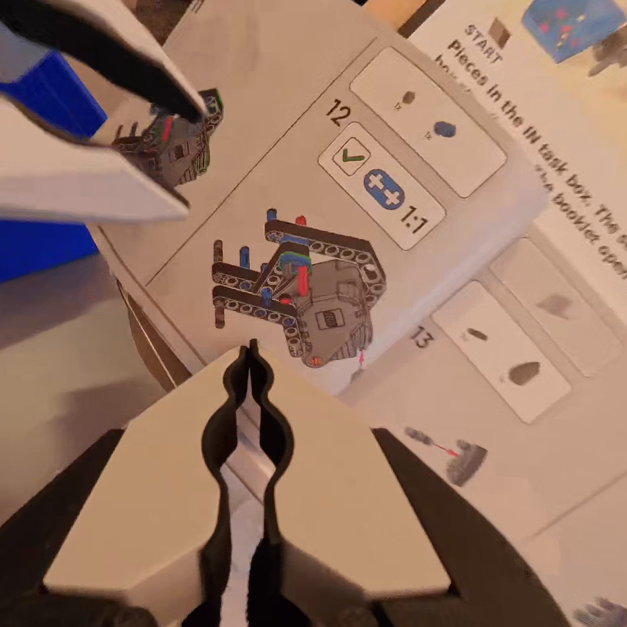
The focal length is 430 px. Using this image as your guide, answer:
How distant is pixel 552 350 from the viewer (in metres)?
0.17

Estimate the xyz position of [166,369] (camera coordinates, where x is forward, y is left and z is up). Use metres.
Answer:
(0.173, 0.063, -0.025)

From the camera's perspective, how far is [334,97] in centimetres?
16.8

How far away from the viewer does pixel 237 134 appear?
6.85 inches

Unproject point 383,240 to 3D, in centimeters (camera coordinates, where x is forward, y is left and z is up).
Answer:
(15.7, -2.2, 2.2)

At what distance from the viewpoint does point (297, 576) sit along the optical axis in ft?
0.21

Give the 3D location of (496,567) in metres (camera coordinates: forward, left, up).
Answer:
(0.066, -0.028, -0.040)

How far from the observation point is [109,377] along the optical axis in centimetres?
31.6

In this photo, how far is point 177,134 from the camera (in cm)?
18.0

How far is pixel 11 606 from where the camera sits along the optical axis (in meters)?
0.05

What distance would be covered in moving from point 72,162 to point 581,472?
192 mm

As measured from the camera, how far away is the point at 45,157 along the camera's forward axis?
0.10 metres

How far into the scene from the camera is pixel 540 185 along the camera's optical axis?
15.9 cm
